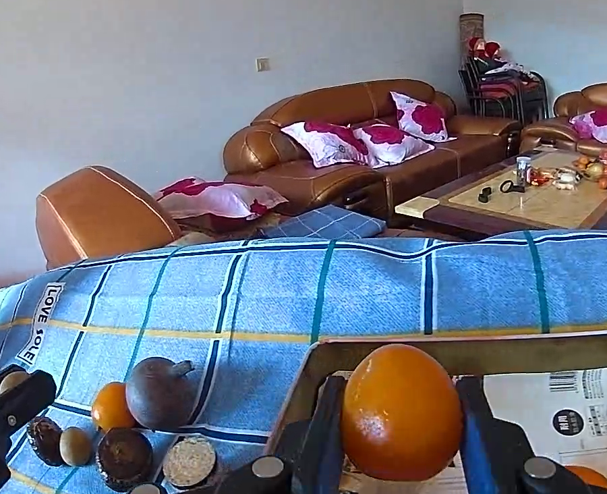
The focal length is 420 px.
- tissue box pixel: not in frame
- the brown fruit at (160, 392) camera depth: 0.24 m
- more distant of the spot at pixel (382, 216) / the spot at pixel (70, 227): the spot at pixel (382, 216)
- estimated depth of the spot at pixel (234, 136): 2.53 m
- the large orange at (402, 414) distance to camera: 0.09 m
